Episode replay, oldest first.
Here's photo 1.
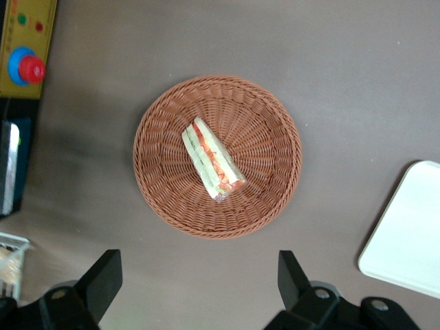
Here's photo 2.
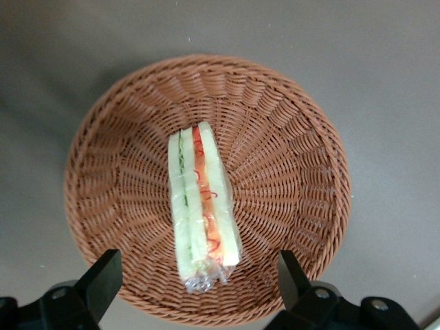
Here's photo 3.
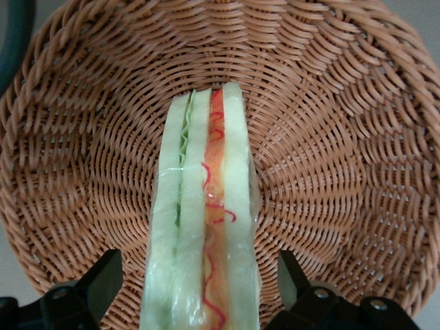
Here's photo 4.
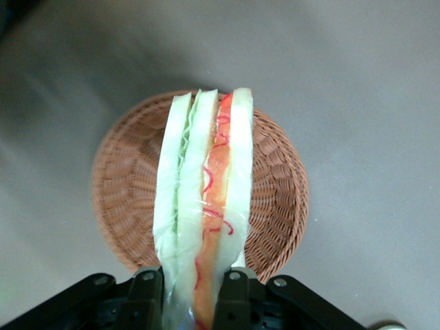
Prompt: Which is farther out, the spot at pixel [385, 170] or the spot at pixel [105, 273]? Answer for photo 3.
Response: The spot at pixel [385, 170] lies farther out.

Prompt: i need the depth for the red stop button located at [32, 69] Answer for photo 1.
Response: Roughly 40.4 cm.

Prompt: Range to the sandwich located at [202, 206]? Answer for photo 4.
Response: It's roughly 12.7 cm from the lens.

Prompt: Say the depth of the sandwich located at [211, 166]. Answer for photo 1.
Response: Its depth is about 41.4 cm.

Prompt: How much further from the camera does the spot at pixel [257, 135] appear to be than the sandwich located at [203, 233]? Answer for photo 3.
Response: Something like 7.1 cm.

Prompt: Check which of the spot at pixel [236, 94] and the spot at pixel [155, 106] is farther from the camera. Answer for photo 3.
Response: Looks like the spot at pixel [155, 106].

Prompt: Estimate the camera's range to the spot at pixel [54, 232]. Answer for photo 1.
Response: Close to 57.0 cm.

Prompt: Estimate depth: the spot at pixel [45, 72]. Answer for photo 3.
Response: 15.5 cm or so.

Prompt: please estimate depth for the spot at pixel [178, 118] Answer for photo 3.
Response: About 16.2 cm from the camera.

